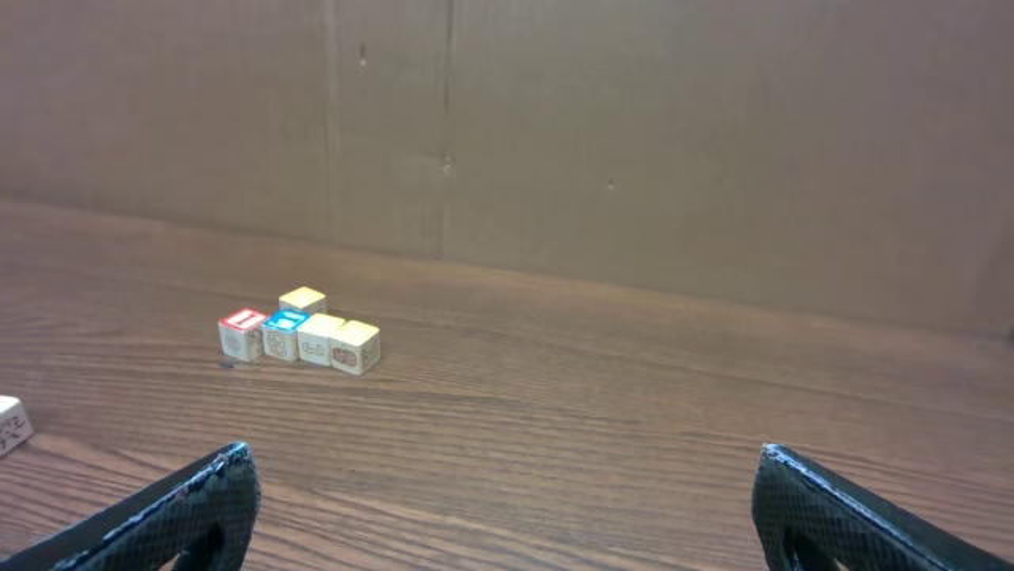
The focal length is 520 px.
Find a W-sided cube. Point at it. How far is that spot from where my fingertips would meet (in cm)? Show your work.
Where the fingertips would meet: at (501, 471), depth ≈ 9.5 cm
W-sided cube: at (241, 333), depth ≈ 41.5 cm
Ahead = object depth − fingertip depth = 41.5 − 9.5 = 32.0 cm
Right of the fingertips ≈ -21.1 cm
Down from the fingertips ≈ 0.6 cm
Total distance = √(ahead² + right² + down²) = √(32.0² + (-21.1)² + 0.6²) = 38.3 cm
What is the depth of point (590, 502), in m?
0.323
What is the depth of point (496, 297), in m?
0.569
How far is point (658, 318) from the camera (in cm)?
55.3
